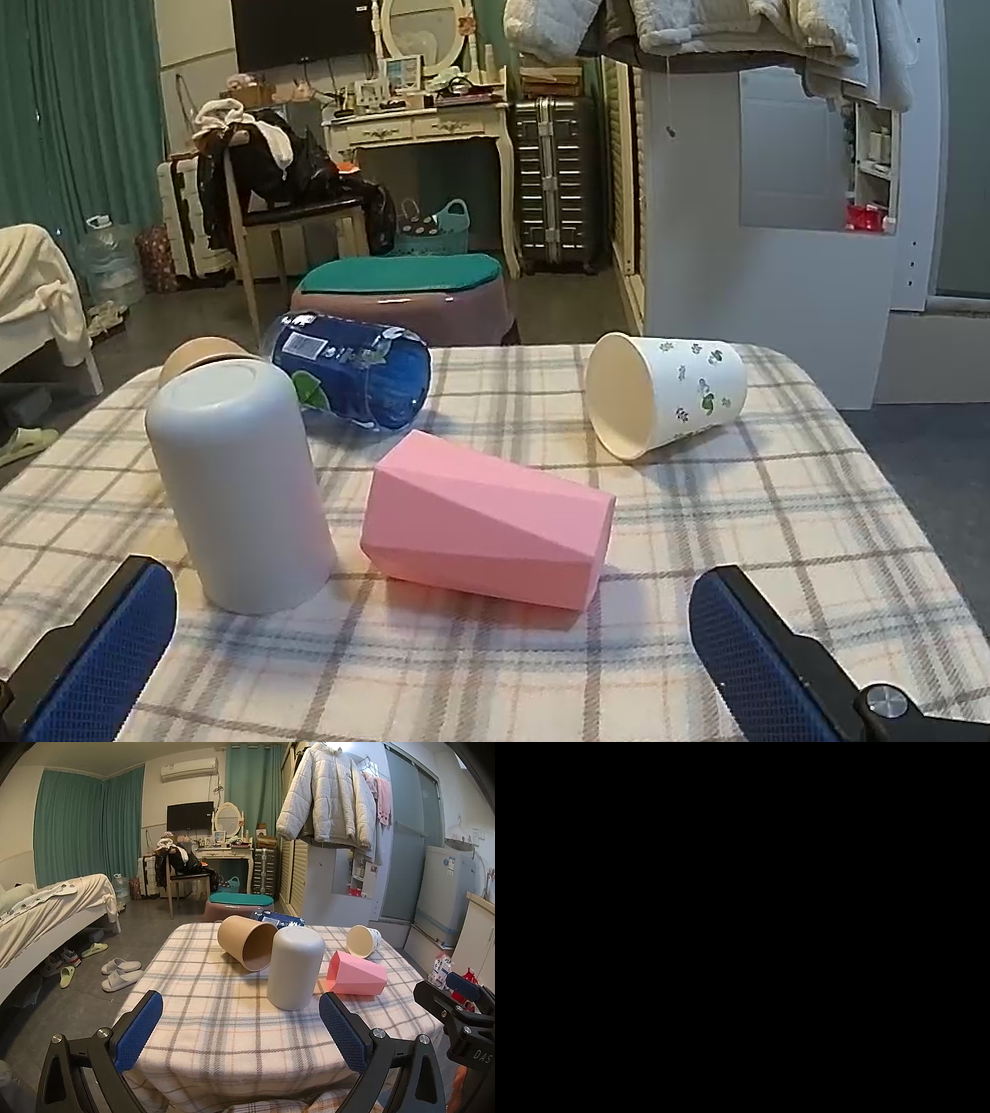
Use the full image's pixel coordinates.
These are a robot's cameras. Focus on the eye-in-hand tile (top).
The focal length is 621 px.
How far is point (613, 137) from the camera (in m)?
2.087
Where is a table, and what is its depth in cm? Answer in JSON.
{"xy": [637, 715], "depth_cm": 19.4}
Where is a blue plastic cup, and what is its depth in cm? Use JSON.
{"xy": [352, 380], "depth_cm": 37.6}
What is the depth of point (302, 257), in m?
2.697
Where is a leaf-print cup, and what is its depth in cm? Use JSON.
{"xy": [668, 396], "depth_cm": 31.4}
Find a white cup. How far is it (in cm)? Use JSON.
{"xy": [241, 485], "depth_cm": 24.0}
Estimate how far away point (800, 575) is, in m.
0.240
